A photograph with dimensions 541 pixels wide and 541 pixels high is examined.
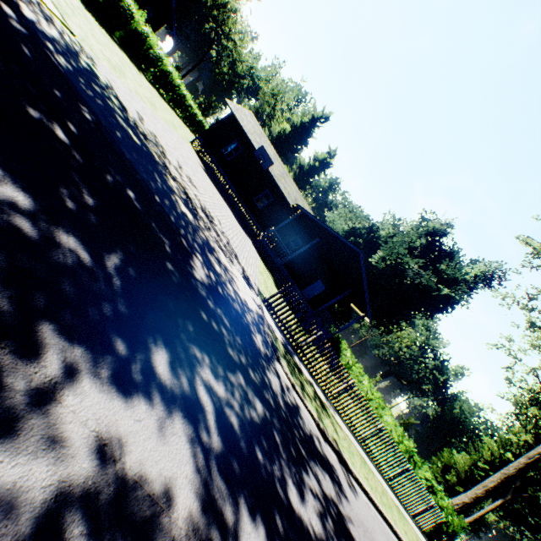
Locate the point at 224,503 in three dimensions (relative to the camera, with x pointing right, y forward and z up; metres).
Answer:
(-0.44, 2.58, -2.22)

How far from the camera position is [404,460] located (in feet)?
38.6

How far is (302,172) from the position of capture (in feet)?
194

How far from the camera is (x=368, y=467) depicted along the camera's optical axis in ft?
32.2

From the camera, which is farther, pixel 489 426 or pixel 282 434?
pixel 489 426

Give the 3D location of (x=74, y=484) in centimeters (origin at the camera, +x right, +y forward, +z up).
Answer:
(-116, 160, -127)

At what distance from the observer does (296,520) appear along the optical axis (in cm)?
353

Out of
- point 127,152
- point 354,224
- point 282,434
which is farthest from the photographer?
point 354,224

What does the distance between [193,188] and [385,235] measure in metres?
34.1

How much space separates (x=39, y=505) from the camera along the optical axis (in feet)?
4.63

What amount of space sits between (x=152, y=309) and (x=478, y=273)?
39695 millimetres

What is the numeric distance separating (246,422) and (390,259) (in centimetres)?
3211

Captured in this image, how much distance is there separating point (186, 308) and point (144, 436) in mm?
2178

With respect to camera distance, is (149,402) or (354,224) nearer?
(149,402)

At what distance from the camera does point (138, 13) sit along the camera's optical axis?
18.0 m

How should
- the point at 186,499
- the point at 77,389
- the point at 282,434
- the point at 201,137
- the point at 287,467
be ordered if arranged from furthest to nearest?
the point at 201,137 → the point at 282,434 → the point at 287,467 → the point at 186,499 → the point at 77,389

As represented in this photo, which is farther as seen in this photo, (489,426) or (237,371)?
(489,426)

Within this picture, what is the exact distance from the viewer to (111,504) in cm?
171

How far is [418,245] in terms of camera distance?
1458 inches

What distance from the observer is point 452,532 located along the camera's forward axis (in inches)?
495

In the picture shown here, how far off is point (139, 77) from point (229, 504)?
22818 millimetres

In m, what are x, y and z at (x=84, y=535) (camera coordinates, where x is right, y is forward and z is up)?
(-1.03, 1.50, -1.47)

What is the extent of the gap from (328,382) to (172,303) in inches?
348
